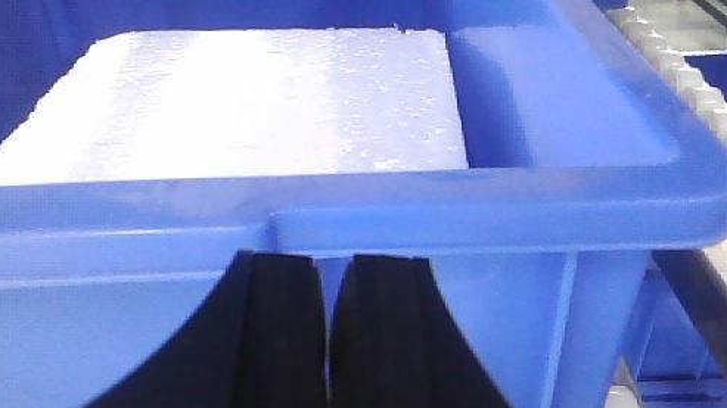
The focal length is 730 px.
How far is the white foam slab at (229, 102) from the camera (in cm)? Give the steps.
True size ≈ 24.4 cm
Endpoints: (35, 109), (455, 95)
Apparent size = sqrt((455 - 35)^2 + (109 - 95)^2) = 420 px
Distance from the camera = focal length * true size / apparent size = 730 * 24.4 / 420 = 42.4 cm
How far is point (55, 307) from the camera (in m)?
0.191
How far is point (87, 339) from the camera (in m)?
0.200
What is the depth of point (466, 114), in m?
0.432
